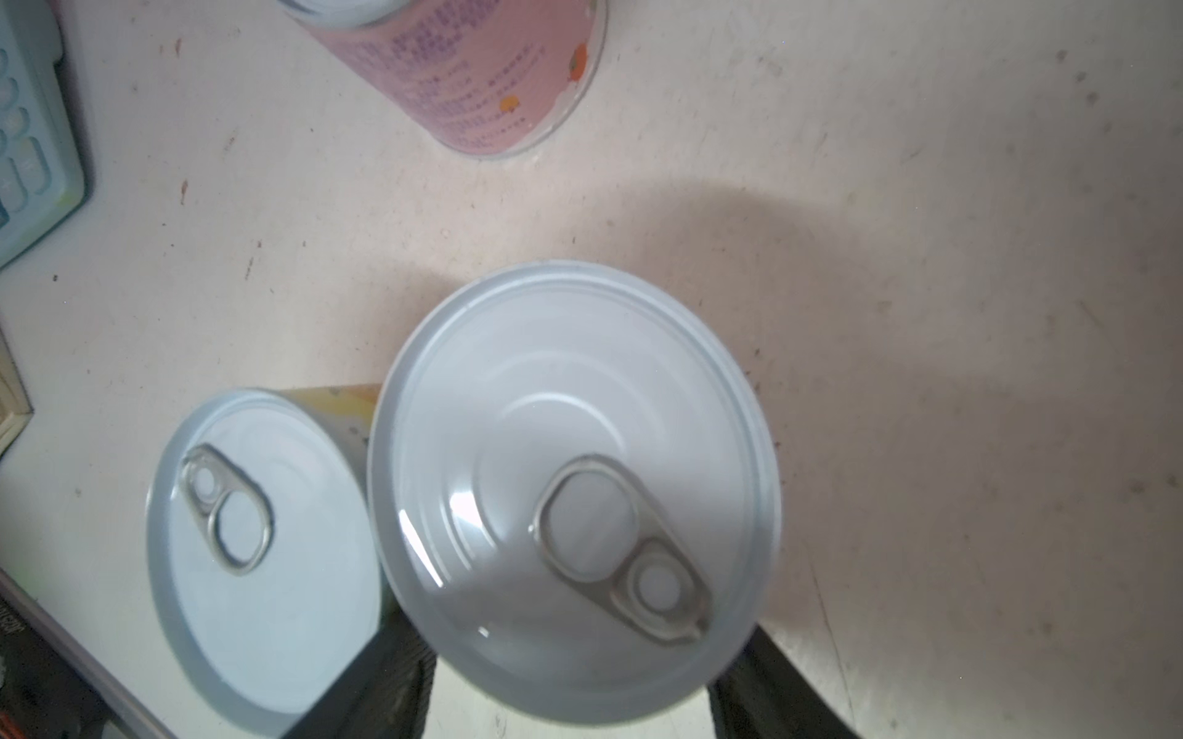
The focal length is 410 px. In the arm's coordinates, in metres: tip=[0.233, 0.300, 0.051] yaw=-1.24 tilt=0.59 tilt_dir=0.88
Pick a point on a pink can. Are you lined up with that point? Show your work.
Pink can: at (487, 68)
Going straight down, the gripper lands at: (562, 604)
Gap right in the image ≈ -0.020 m
Gap up in the image ≈ 0.122 m
Image right, in the arm's axes = (cos(yaw), sin(yaw)) = (cos(-1.24), sin(-1.24)) = (0.325, -0.946)
Image up, in the arm's axes = (-sin(yaw), cos(yaw)) = (0.946, 0.325)
Move = gap right · image right + gap up · image up = -0.020 · (0.325, -0.946) + 0.122 · (0.946, 0.325) = (0.109, 0.059) m
Target = tip + move = (0.233, 0.300) + (0.109, 0.059) = (0.342, 0.359) m
Length of the move = √(0.109² + 0.059²) = 0.124 m
Lined up (within 0.02 m)? 0.124 ≥ 0.02, so no
